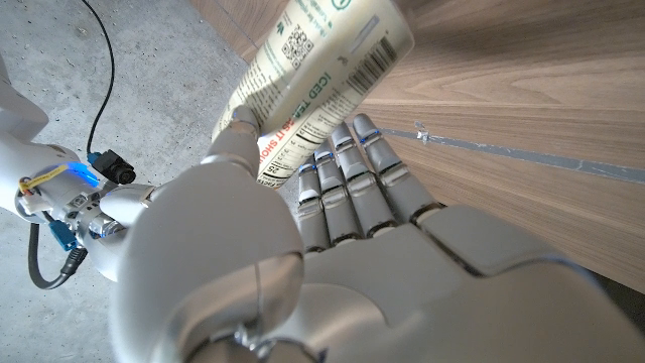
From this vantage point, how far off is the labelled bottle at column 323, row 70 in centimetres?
Roughly 10.8 cm.
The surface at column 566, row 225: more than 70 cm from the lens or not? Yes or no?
No.
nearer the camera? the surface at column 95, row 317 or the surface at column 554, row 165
The surface at column 554, row 165.
